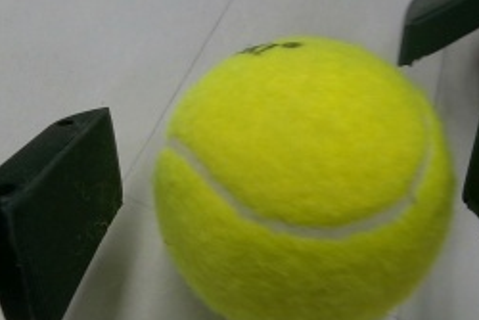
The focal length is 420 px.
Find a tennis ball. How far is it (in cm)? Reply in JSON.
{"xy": [303, 173], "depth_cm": 6.8}
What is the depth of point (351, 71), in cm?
7.7
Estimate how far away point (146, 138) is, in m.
0.129
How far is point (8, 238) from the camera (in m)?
0.062
